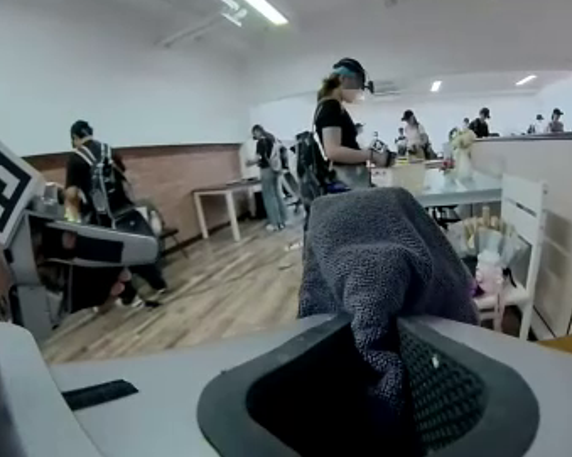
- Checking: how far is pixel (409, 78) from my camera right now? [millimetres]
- Pixel (409, 78) sits 3286 mm from the camera.
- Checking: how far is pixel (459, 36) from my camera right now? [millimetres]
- Pixel (459, 36) sits 2579 mm from the camera.
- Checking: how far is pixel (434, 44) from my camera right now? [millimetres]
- Pixel (434, 44) sits 2845 mm from the camera.
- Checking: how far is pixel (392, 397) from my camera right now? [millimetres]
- Pixel (392, 397) sits 91 mm from the camera.
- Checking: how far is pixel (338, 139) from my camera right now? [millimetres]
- Pixel (338, 139) sits 1292 mm from the camera.
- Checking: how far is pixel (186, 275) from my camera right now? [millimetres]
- Pixel (186, 275) sits 2866 mm from the camera.
